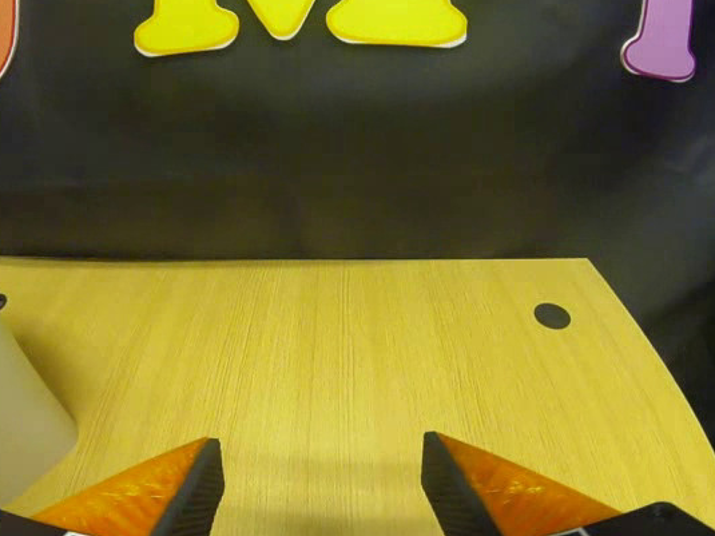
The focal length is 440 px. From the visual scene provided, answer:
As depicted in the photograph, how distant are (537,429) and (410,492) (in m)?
0.160

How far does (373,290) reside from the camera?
1.955 feet

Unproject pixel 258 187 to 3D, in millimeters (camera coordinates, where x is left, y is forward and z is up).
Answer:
(123, 518, 114)

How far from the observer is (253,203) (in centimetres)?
53.8

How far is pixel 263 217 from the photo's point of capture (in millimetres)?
556

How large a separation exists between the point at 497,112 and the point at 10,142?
2.077 feet

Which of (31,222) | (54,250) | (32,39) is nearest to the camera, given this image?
(32,39)

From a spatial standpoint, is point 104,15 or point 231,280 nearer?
point 104,15

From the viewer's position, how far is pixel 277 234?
0.585m

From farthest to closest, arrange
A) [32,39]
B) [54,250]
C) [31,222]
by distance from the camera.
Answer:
1. [54,250]
2. [31,222]
3. [32,39]

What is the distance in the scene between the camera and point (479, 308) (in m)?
0.572

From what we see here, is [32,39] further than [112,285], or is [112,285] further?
[112,285]

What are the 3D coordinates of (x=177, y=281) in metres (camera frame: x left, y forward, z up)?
(0.264, 0.591, -0.023)

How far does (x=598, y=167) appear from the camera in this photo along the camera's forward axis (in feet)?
1.707

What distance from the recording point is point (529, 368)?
0.481 meters

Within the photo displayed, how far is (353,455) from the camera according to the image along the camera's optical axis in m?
0.383

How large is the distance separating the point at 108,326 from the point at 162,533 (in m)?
0.507

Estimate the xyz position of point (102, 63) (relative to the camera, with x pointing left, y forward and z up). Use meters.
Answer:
(0.286, 0.372, 0.267)

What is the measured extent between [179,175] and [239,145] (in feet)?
0.304

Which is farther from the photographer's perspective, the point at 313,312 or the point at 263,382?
the point at 313,312

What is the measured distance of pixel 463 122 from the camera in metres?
0.466

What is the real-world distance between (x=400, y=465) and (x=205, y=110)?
0.474m

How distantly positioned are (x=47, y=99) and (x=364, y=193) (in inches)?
17.13
